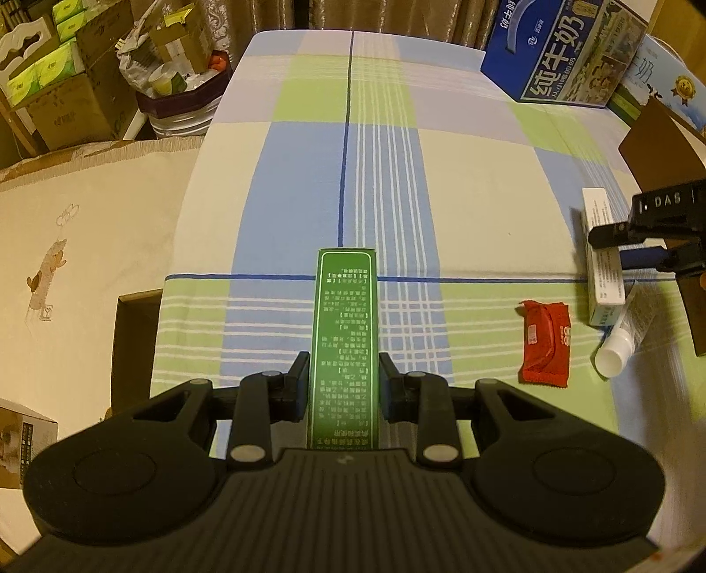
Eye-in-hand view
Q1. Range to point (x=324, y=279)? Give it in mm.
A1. about 154 mm

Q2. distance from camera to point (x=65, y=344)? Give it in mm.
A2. about 434 mm

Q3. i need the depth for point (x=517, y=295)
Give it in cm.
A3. about 22.9 cm

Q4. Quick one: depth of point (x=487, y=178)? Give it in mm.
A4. about 283 mm

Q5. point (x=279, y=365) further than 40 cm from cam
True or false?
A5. false

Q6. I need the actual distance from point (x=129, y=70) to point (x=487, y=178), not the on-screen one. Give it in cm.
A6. about 90.5 cm

